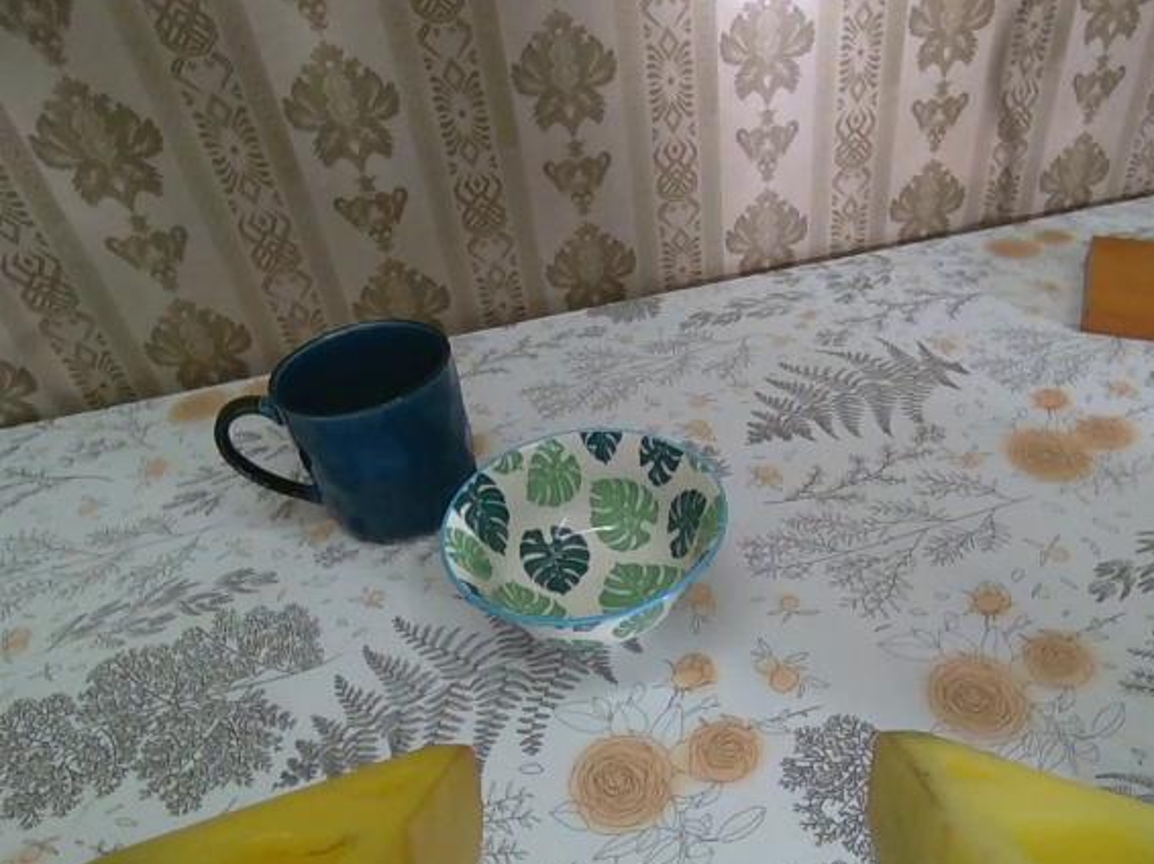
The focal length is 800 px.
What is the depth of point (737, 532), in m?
0.405
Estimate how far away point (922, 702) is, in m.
0.321
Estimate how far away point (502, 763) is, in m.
0.315
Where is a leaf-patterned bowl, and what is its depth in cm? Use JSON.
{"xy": [582, 530], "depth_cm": 39.4}
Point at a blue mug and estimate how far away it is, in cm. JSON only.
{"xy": [363, 463], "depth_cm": 37.5}
